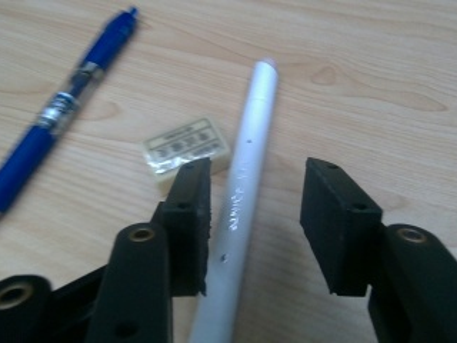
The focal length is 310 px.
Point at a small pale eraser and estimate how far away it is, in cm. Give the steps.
Location: (184, 146)
Edges: (151, 168), (224, 138)
Size in the image = sqrt((224 - 151)^2 + (168 - 138)^2) = 79 px
Actual size ≈ 3.1 cm
Depth = focal length * actual size / size in the image = 310 * 3.1 / 79 = 12.2 cm
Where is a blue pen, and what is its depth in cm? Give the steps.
Location: (60, 115)
Edges: (35, 120), (58, 138)
Size in the image = sqrt((58 - 35)^2 + (138 - 120)^2) = 29 px
Actual size ≈ 1.2 cm
Depth = focal length * actual size / size in the image = 310 * 1.2 / 29 = 12.8 cm
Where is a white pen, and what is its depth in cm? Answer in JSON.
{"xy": [249, 157], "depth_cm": 12.4}
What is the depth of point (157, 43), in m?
0.176
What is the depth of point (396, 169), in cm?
13.1
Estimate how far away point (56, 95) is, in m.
0.144
